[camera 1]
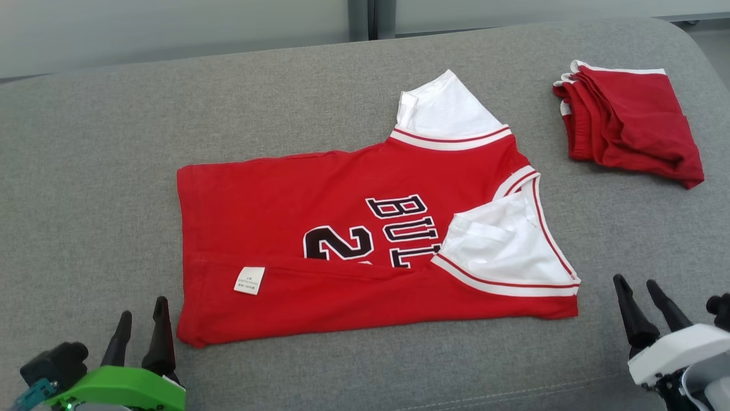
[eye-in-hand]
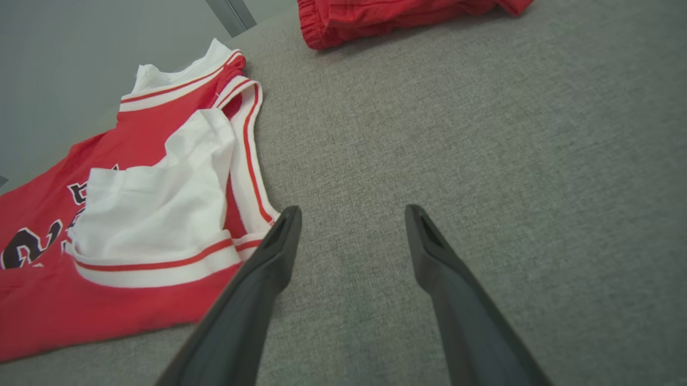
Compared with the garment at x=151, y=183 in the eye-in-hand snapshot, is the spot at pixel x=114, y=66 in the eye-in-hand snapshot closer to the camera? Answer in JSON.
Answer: {"result": false}
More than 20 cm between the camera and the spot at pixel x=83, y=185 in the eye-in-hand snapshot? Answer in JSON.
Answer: {"result": true}
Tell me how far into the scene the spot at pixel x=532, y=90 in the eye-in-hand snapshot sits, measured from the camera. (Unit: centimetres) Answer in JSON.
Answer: {"result_cm": 13}
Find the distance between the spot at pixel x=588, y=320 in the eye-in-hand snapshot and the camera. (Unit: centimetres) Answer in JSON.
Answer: {"result_cm": 9}
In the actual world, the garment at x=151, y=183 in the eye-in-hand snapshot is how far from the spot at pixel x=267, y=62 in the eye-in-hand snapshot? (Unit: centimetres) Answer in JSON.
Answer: {"result_cm": 15}
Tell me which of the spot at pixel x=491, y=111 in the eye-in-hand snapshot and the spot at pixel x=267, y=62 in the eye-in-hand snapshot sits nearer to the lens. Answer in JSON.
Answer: {"result": "spot at pixel x=491, y=111 in the eye-in-hand snapshot"}
